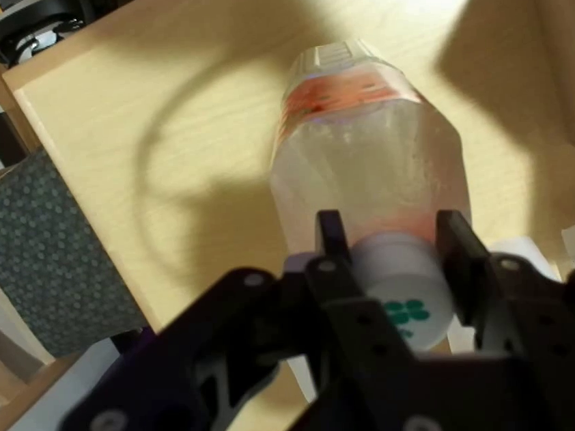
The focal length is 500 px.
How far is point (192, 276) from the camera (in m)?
0.61
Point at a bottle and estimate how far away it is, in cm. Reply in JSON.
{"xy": [367, 157], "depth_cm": 18.0}
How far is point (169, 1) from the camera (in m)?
0.51
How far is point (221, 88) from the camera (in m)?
0.53
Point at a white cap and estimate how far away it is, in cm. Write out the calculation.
Position in the image: (397, 268)
Endpoints: (371, 236), (447, 328)
Apparent span = √((447 - 371)² + (328 - 236)²) = 119 px
Physical span ≈ 3.7 cm
Depth = focal length × physical span / apparent span = 500 × 3.7 / 119 = 15.5 cm
